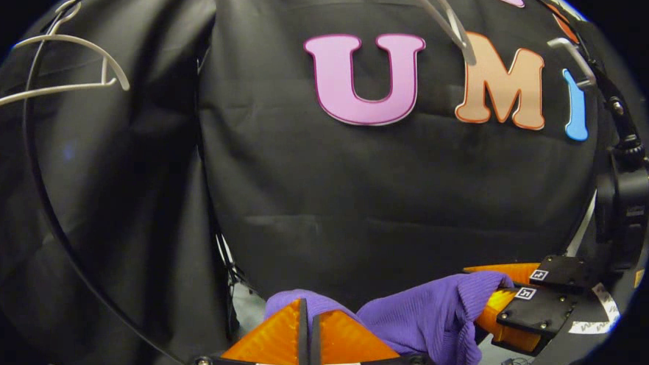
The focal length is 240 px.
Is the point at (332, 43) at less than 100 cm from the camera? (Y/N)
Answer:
Y
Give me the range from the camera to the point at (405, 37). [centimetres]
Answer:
It's 44.2 cm away.
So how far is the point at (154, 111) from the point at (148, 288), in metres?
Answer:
Around 0.516 m, point to point.
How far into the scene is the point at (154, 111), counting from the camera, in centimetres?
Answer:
Maybe 43.5 cm.
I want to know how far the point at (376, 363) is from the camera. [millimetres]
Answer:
62 mm, roughly.
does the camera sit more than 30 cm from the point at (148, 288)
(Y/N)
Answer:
Y
